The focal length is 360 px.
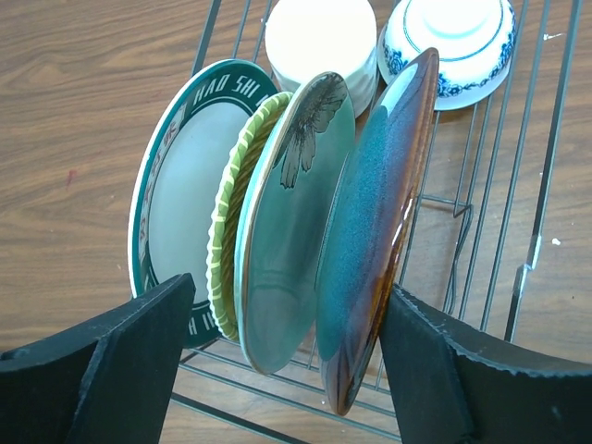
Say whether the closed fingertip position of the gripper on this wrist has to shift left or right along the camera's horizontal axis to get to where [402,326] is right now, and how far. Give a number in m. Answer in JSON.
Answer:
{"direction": "right", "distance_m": 0.038}

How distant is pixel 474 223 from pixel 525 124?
10.4cm

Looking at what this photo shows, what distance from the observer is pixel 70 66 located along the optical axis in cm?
43.4

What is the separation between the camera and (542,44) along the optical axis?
337mm

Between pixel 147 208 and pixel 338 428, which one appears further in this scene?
pixel 338 428

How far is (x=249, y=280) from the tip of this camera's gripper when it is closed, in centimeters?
1.8

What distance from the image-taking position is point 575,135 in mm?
321

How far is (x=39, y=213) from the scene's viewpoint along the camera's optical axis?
417 mm

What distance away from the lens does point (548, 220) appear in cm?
31.7

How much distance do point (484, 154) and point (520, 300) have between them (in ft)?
0.45

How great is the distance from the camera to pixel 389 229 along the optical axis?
0.12m

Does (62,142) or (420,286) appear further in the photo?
(62,142)

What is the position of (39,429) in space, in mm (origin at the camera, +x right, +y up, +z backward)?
(-45, -35, -61)

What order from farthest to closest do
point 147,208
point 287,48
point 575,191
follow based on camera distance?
point 575,191, point 287,48, point 147,208

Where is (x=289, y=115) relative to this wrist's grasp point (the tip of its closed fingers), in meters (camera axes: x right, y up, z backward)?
(0.002, 0.075, -0.018)

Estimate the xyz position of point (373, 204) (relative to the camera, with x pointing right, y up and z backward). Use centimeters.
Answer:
(2.5, 0.7, -12.5)

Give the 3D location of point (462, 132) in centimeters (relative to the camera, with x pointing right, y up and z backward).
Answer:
(15.2, 8.8, -34.0)

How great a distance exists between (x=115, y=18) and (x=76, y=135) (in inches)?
5.92

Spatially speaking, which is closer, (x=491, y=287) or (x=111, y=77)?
(x=491, y=287)

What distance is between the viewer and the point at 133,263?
187 millimetres

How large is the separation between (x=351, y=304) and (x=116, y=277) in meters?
0.34

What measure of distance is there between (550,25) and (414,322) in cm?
38.1

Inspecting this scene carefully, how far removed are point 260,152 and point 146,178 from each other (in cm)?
6.3

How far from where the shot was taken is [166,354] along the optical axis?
0.388 ft

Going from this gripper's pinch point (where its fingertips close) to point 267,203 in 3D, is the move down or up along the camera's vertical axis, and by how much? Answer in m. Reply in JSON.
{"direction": "up", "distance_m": 0.034}

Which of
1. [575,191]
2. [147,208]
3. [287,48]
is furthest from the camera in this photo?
[575,191]

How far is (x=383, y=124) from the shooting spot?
0.13 meters
